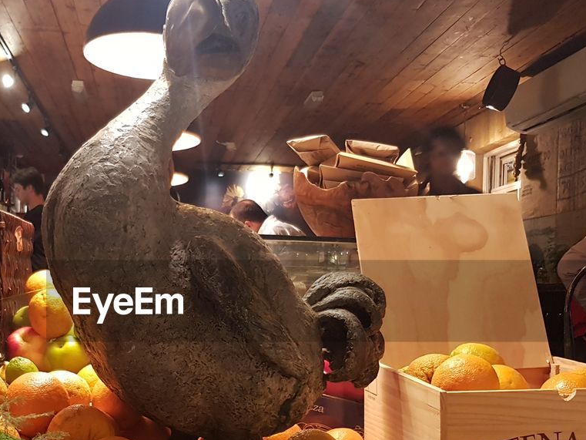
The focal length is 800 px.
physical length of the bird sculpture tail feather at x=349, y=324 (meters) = 0.150
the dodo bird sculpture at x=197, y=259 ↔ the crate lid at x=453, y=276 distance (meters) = 0.454
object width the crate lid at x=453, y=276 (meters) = 0.311
